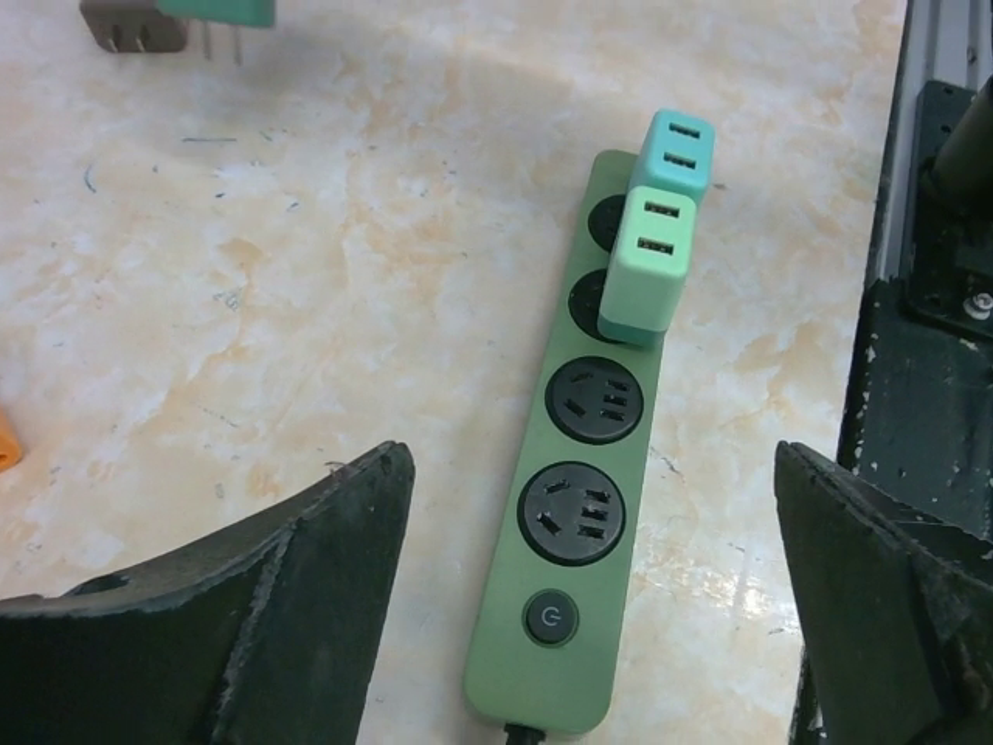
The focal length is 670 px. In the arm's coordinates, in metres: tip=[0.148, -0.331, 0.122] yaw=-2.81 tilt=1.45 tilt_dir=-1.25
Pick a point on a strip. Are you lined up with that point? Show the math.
Strip: pixel (582, 512)
Where the gripper would land, going straight down: (566, 568)
Gap right in the image: about 0.006 m
Gap up in the image: about 0.019 m
Image right, in the arm's axes = (cos(yaw), sin(yaw)) = (cos(-2.81), sin(-2.81)) = (-0.946, -0.326)
Image up, in the arm's axes = (-sin(yaw), cos(yaw)) = (0.326, -0.946)
Move = gap right * image right + gap up * image up = 0.006 * (-0.946, -0.326) + 0.019 * (0.326, -0.946) = (0.001, -0.020) m
Goal = tip + move = (0.148, -0.331) + (0.001, -0.020) = (0.149, -0.351) m
Length of the move = sqrt(0.001^2 + (-0.020)^2) = 0.02002 m
Lined up (within 0.02 m)? 0.02002 >= 0.02, so no
